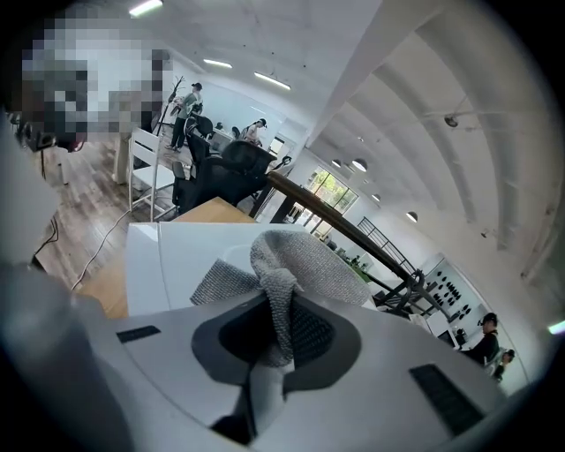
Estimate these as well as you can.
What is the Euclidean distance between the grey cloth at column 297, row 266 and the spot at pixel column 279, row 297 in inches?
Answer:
about 1.4 in
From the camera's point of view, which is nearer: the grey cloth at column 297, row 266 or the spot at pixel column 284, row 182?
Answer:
the grey cloth at column 297, row 266
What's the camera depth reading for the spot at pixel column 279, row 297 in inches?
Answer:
about 3.4 in
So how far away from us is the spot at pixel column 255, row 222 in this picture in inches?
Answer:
about 27.7 in
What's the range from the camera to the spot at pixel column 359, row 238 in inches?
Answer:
about 32.2 in
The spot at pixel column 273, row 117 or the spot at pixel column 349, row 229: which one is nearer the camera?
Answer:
the spot at pixel column 349, row 229
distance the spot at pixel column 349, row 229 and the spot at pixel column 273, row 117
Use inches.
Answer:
about 204.1 in
